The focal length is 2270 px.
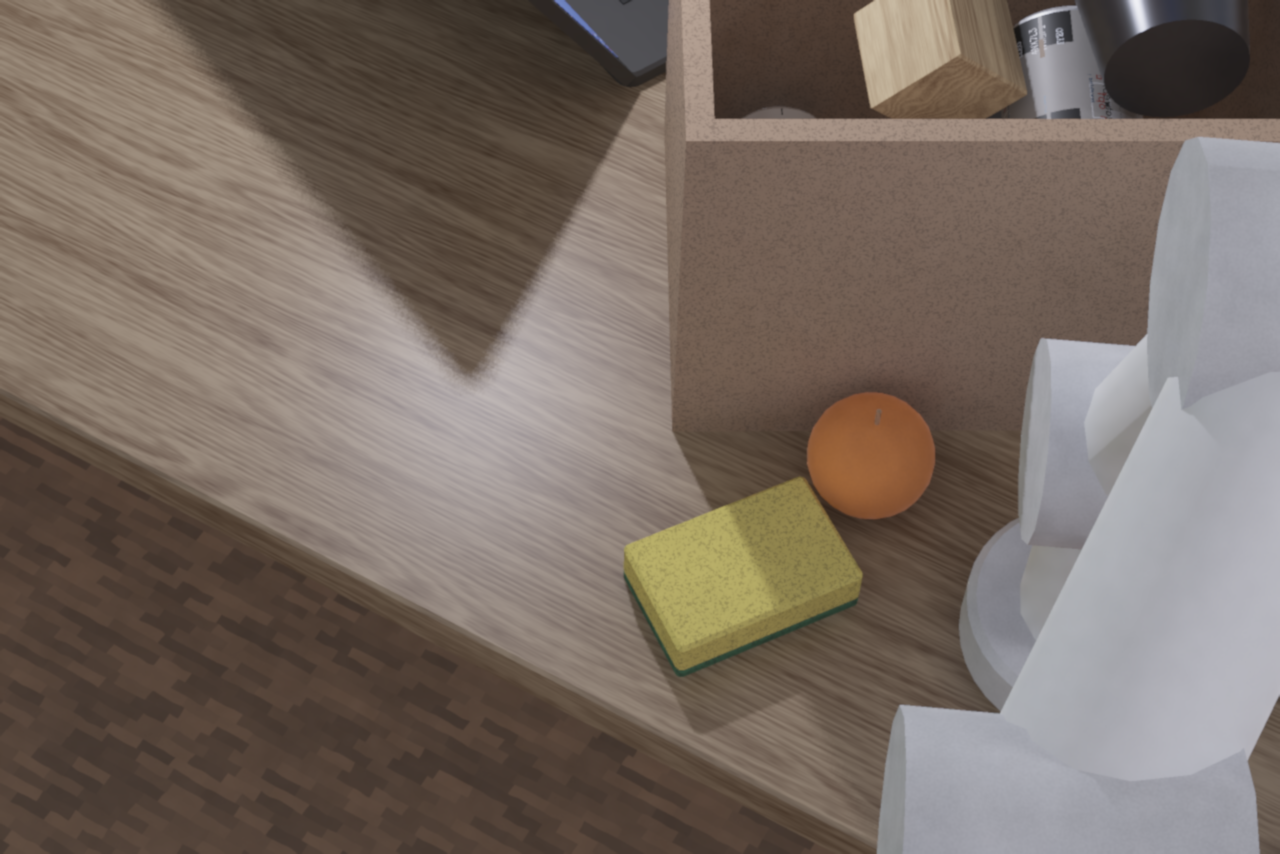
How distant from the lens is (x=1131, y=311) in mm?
1057

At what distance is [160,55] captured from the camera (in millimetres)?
1271

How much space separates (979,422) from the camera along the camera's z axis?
1132 millimetres

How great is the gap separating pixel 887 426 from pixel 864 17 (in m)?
0.195

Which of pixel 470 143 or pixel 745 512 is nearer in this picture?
pixel 745 512

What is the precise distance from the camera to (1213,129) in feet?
3.151

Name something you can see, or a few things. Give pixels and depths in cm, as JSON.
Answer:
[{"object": "cube", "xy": [939, 58], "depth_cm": 103.7}]

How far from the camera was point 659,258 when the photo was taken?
47.10 inches

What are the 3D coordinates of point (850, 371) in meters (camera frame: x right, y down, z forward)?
(0.102, -0.027, 1.094)

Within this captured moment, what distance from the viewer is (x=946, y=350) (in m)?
1.081

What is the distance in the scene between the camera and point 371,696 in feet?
5.745

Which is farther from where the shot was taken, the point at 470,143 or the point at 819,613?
the point at 470,143

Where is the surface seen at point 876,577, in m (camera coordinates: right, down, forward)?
(0.114, 0.072, 1.090)

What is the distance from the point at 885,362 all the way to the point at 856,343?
0.022 meters

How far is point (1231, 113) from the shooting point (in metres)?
1.160

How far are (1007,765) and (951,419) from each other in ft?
1.742

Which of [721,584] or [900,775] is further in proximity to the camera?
[721,584]

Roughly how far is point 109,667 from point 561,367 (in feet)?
2.438
